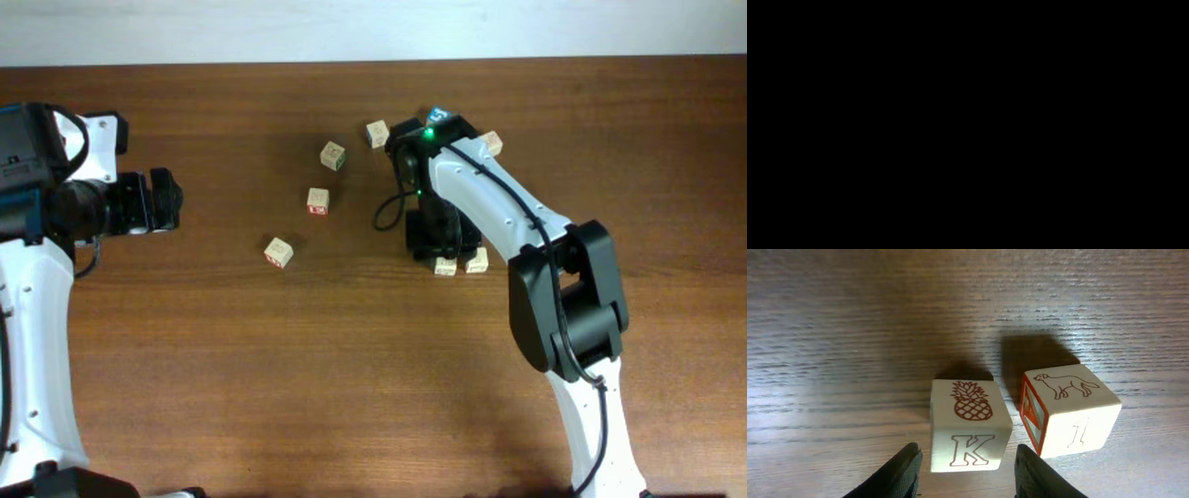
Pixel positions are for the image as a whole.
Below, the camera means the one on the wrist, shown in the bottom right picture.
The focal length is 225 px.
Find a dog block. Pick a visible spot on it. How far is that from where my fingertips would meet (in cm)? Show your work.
Where the fingertips would meet: at (965, 454), depth ≈ 9.5 cm
Dog block: at (1071, 411), depth ≈ 8.6 cm
Forward = object depth − fingertip depth = 8.6 − 9.5 = -0.9 cm
Right of the fingertips ≈ 4.1 cm
Down from the fingertips ≈ -2.0 cm
Distance = √(forward² + right² + down²) = √((-0.9)² + 4.1² + (-2.0)²) = 4.6 cm
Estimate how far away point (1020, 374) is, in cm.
10.9
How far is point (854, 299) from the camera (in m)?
0.079
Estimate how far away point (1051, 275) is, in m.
0.084
